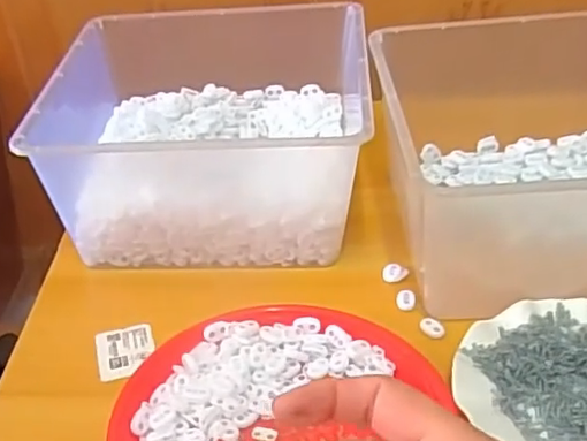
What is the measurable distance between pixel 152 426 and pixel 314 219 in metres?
0.24

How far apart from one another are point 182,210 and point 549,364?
1.063 feet

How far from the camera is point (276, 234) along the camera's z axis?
2.050 ft

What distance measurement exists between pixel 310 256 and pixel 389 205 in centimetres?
12.5

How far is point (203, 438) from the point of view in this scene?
0.48 m

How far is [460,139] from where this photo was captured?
34.15 inches

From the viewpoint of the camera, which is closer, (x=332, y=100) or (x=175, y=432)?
(x=175, y=432)

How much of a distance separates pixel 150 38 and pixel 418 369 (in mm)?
475

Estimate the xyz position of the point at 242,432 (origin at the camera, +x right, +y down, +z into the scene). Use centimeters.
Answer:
(-3.7, 15.5, 48.9)

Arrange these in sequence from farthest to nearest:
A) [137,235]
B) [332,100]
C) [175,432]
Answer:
[332,100] > [137,235] > [175,432]

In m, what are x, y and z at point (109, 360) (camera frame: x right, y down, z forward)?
(-0.154, 0.117, 0.558)

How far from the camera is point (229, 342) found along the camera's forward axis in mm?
546

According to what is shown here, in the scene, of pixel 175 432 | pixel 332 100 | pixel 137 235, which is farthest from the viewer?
pixel 332 100

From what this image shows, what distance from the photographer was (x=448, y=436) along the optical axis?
0.24m

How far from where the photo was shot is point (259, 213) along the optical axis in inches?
24.29

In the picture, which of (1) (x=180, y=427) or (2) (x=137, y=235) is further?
(2) (x=137, y=235)

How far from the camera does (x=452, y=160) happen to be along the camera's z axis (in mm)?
762

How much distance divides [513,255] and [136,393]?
37.0 centimetres

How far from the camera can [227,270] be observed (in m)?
0.65

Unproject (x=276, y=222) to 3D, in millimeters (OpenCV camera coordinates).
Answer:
(-16, 4, 620)

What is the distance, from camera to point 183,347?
21.32 inches

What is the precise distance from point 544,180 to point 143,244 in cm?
39.2
